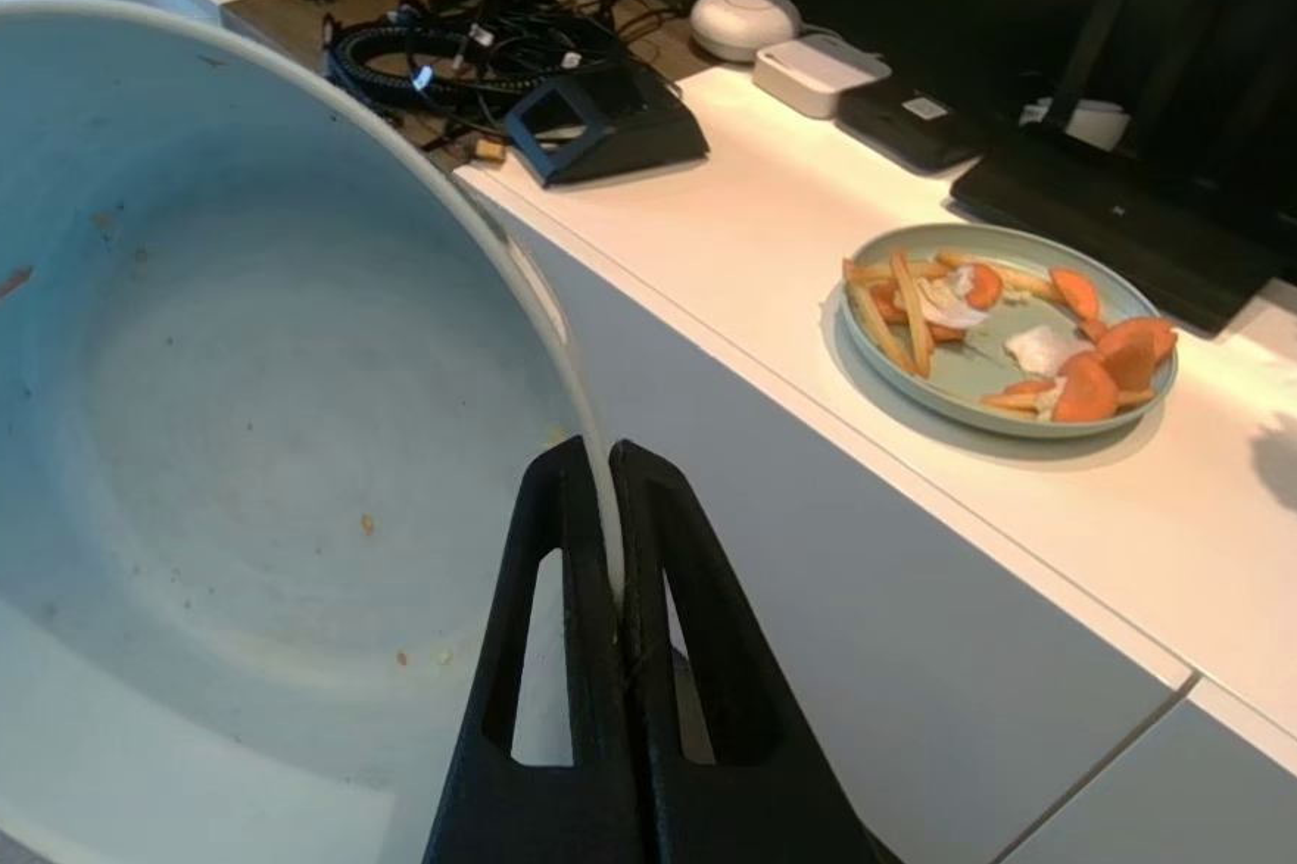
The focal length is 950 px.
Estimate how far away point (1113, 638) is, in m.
0.463
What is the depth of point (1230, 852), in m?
0.464
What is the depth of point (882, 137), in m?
0.757
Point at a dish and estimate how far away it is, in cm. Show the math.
Position in the image: (1044, 351)
Edges: (843, 279), (1173, 385)
Size in the image = √((1173 - 843)² + (385 - 279)²) = 347 px
Actual size ≈ 19.9 cm
Depth = focal length · actual size / size in the image = 950 · 19.9 / 347 = 54.5 cm
